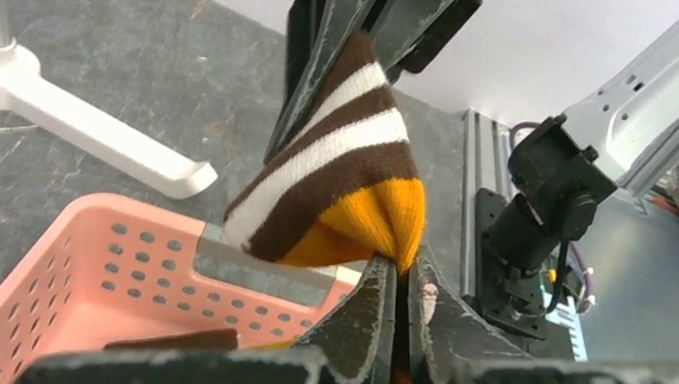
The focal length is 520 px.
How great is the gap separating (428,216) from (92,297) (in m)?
0.32

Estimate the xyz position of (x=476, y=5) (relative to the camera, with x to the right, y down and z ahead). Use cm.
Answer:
(5.3, -7.2, 19.2)

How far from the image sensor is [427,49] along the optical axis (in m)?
0.21

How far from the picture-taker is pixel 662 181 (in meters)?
0.83

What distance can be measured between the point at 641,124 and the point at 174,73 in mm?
449

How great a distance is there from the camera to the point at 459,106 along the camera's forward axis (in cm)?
76.4

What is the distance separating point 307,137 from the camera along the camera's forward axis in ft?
0.49

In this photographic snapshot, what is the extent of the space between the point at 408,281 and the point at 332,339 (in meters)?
0.04

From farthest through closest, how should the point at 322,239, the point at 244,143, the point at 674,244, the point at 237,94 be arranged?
the point at 674,244 > the point at 237,94 > the point at 244,143 > the point at 322,239

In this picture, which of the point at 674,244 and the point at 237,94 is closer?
the point at 237,94

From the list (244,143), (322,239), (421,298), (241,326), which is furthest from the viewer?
(244,143)

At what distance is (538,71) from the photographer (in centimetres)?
71.0

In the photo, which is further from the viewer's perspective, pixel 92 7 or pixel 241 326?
pixel 92 7

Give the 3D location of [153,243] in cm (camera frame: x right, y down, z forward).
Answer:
(-10.1, 2.8, 30.2)

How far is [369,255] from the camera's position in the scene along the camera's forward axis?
0.13m

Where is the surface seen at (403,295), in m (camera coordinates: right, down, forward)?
(0.015, 0.024, 0.117)

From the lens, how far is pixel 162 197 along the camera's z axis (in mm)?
422

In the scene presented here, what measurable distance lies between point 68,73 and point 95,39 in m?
0.07

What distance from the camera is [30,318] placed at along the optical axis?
0.27 m

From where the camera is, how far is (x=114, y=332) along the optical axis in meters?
0.33

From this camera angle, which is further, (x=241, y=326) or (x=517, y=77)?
(x=517, y=77)

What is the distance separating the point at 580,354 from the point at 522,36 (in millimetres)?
436

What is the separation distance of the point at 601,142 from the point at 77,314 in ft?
1.28
